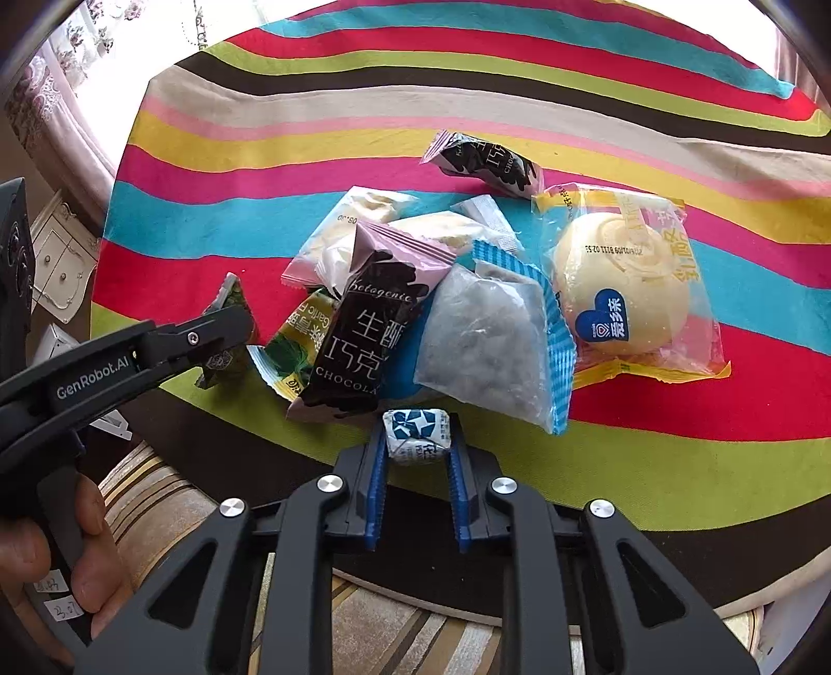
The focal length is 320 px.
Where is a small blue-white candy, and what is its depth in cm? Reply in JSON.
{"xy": [415, 433], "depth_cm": 10.1}
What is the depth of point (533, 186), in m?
0.172
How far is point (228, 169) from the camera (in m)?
0.263
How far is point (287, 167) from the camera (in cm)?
24.9
